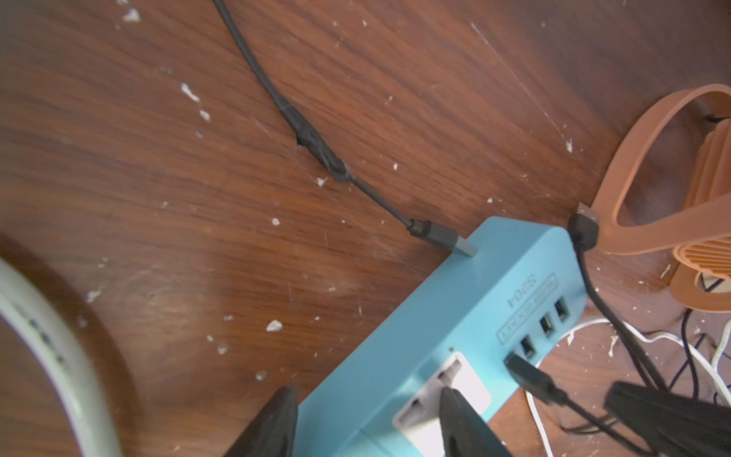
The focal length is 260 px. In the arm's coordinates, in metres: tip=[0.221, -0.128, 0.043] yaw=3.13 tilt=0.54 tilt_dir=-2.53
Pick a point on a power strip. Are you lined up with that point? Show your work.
Power strip: pixel (498, 302)
Going straight down, the gripper lands at: (365, 383)
Error right in the picture ≈ 0.050 m
Error up in the picture ≈ 0.026 m
Picture right, in the arm's axes = (cos(yaw), sin(yaw)) = (cos(3.13), sin(3.13)) = (-1.000, 0.012)
Picture up, in the arm's axes = (-sin(yaw), cos(yaw)) = (-0.012, -1.000)
Move = error right × picture right + error up × picture up = 0.050 × (-1.000, 0.012) + 0.026 × (-0.012, -1.000) = (-0.050, -0.025) m
New position = tip + move = (0.221, -0.128) + (-0.050, -0.025) = (0.171, -0.153) m
Distance to move = √((-0.050)² + (-0.025)²) = 0.056 m
Lined up (within 0.02 m)? 0.056 ≥ 0.02, so no
